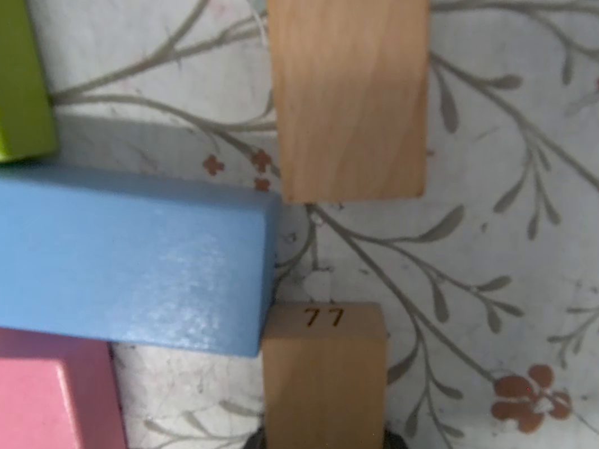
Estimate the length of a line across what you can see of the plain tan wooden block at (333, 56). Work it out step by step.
Physical size ≈ 2.4 cm
Endpoints: (271, 56), (427, 56)
Apparent size = 427 - 271 = 156 px
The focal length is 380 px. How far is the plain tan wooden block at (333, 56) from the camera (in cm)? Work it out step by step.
Depth = focal length * physical size / apparent size = 380 * 2.4 / 156 = 5.8 cm
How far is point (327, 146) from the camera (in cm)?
6.2
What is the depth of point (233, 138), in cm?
7.6
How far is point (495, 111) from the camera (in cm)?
7.3
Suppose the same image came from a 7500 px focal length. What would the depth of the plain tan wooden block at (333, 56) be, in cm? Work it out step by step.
Depth = focal length * physical size / apparent size = 7500 * 2.4 / 156 = 115.4 cm
